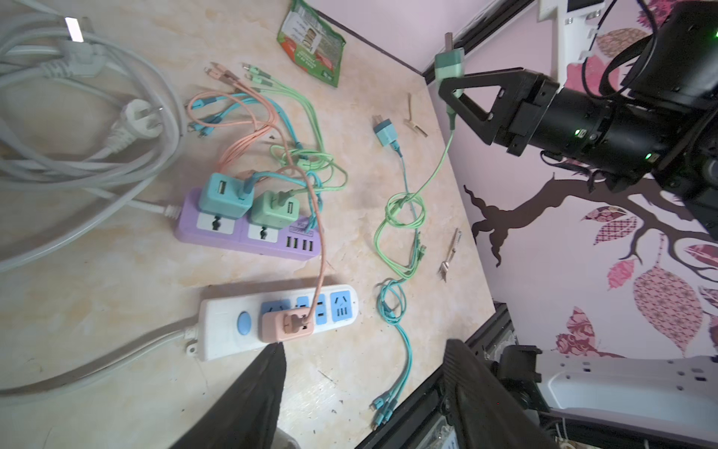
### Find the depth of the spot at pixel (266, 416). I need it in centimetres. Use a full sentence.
The spot at pixel (266, 416) is at a depth of 8.1 centimetres.

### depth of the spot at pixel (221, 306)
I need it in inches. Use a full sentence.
The range from the camera to the spot at pixel (221, 306) is 9.7 inches.

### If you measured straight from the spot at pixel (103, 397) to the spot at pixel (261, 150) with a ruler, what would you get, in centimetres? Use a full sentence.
Taking depth into account, the spot at pixel (103, 397) and the spot at pixel (261, 150) are 27.7 centimetres apart.

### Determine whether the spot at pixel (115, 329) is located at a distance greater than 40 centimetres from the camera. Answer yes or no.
No.

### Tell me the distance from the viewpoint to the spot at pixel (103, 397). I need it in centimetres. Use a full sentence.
The camera is separated from the spot at pixel (103, 397) by 20.1 centimetres.

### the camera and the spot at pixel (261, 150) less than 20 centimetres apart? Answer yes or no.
No.

